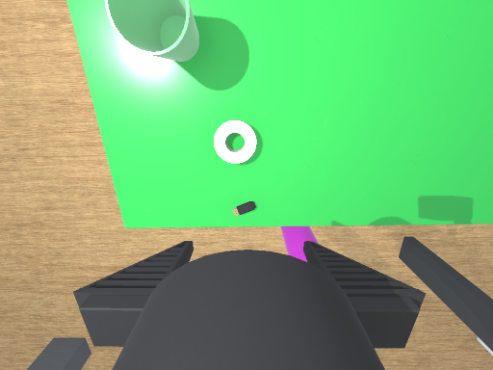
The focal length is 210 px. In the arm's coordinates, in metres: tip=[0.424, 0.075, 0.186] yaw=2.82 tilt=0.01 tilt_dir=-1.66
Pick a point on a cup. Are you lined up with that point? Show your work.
Cup: pixel (156, 27)
Going straight down, the gripper lands at: (248, 155)
Offset right in the image ≈ -0.129 m
Offset up in the image ≈ 0.179 m
Image right, in the arm's axes = (cos(yaw), sin(yaw)) = (cos(2.82), sin(2.82)) = (-0.949, 0.316)
Image up, in the arm's axes = (-sin(yaw), cos(yaw)) = (-0.316, -0.949)
Move = offset right · image right + offset up · image up = -0.129 · (-0.949, 0.316) + 0.179 · (-0.316, -0.949) = (0.066, -0.211) m
Target = tip + move = (0.424, 0.075) + (0.066, -0.211) = (0.490, -0.136) m
Length of the move = √(0.066² + (-0.211)²) = 0.221 m
Lined up (within 0.02 m)? 0.221 ≥ 0.02, so no
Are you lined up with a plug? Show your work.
Plug: pixel (245, 208)
Going straight down, the gripper lands at: (248, 155)
Offset right in the image ≈ -0.006 m
Offset up in the image ≈ -0.104 m
Image right, in the arm's axes = (cos(yaw), sin(yaw)) = (cos(2.82), sin(2.82)) = (-0.949, 0.316)
Image up, in the arm's axes = (-sin(yaw), cos(yaw)) = (-0.316, -0.949)
Move = offset right · image right + offset up · image up = -0.006 · (-0.949, 0.316) + (-0.104) · (-0.316, -0.949) = (0.039, 0.097) m
Target = tip + move = (0.424, 0.075) + (0.039, 0.097) = (0.463, 0.172) m
Length of the move = √(0.039² + 0.097²) = 0.105 m
Lined up (within 0.02 m)? 0.105 ≥ 0.02, so no
